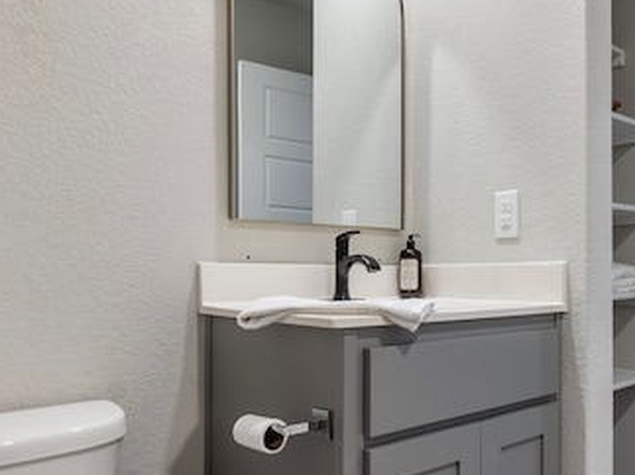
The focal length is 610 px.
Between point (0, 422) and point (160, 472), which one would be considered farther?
point (160, 472)

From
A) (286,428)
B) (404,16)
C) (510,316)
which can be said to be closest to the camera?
(286,428)

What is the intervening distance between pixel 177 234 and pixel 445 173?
74 centimetres

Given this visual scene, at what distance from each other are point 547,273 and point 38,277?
3.55 ft

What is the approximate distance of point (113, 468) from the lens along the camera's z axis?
3.71ft

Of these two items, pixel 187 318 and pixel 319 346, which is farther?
pixel 187 318

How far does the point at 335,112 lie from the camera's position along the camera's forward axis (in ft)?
5.52

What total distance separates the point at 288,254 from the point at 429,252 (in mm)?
426

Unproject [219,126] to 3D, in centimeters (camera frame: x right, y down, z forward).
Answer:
(-22, -26, 150)

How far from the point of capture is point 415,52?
1.81 m

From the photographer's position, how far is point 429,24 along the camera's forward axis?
1.78 meters

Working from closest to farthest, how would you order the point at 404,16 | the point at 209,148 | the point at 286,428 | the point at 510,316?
the point at 286,428, the point at 510,316, the point at 209,148, the point at 404,16

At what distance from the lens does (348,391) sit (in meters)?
1.00

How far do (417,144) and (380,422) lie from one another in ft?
3.23

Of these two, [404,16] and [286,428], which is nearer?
[286,428]

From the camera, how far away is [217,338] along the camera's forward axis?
1.40 metres

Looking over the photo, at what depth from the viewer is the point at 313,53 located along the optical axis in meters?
1.65

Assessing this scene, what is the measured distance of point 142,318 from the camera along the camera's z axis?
1372 millimetres

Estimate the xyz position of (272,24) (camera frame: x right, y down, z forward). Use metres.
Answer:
(-0.10, -0.52, 1.58)

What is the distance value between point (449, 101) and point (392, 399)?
3.16 ft

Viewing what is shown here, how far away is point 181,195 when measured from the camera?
144 centimetres

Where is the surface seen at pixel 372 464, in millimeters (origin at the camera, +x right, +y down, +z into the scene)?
(96, 387, 1013)

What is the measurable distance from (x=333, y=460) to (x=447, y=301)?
2.11 feet
